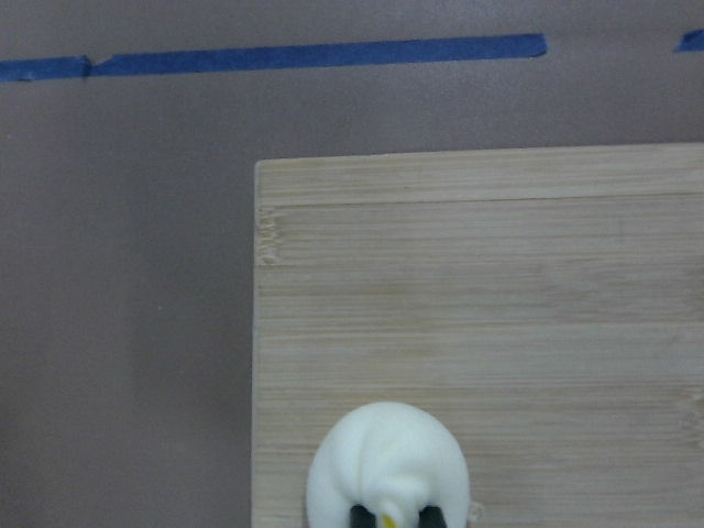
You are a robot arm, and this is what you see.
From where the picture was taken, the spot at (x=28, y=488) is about 204 millimetres away.
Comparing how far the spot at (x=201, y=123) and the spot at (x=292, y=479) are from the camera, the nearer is the spot at (x=292, y=479).
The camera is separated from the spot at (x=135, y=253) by 212 millimetres.
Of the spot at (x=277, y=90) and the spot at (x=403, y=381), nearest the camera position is the spot at (x=403, y=381).
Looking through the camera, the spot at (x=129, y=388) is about 206 millimetres away.
